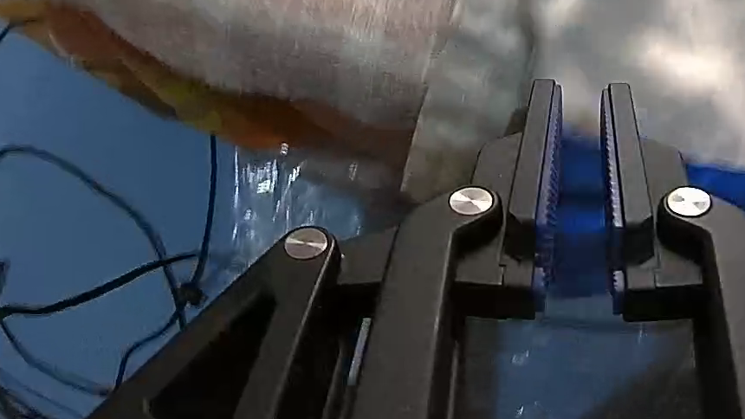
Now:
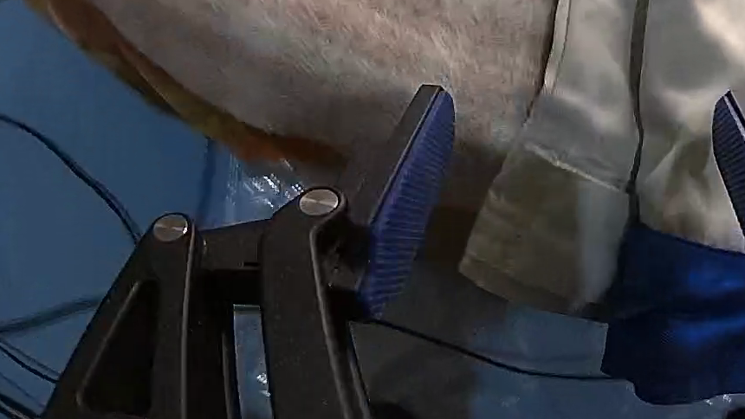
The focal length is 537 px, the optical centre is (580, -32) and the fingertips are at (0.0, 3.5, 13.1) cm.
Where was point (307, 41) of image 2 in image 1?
[256, 4]
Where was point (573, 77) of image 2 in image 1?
[480, 6]
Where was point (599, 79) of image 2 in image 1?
[502, 4]
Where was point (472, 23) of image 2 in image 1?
out of view
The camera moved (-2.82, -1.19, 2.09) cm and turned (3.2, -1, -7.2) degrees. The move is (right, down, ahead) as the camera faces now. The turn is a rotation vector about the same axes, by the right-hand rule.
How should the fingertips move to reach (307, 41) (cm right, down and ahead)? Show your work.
Match in image 1: (256, 4)
Lens distortion: too large to triangulate
Depth ≈ 12.8 cm
Right of the camera ≈ -7.2 cm
Down from the camera ≈ 1.9 cm
From the fingertips = (right, down, depth) - fingertips = (-7.2, 1.9, 12.8) - (0.0, 3.5, 13.1) = (-7.2, -1.6, -0.3) cm
Between the fingers? no
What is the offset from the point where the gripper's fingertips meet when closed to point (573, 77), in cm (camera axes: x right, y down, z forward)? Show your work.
Match in image 1: (480, 6)
Lens distortion: small
With the camera's turn undone = (480, 6) rotated by (-3.2, 1, 7.2) degrees = (483, 24)
Parallax in x = 483 - 573 = -90 px
Pixels from centre = 483 - 580 = -97 px
Depth = (focal length · move right - pixels from centre · move ahead) / parallax = (537 · (-2.82) - (-97) · 2.09) / (-90) = (-1514.34 - (-202.73)) / (-90) = -1311.61 / (-90) = 14.6 cm
Right of the camera = (x - centre x) · depth / focal length = (573 - 580) · 14.6 / 537 = -0.2 cm
Down from the camera = (y - centre y) · depth / focal length = (77 - (-32)) · 14.6 / 537 = 3.0 cm
From the fingertips = (right, down, depth) - fingertips = (-0.2, 3.0, 14.6) - (0.0, 3.5, 13.1) = (-0.2, -0.5, 1.5) cm
Between the fingers? no
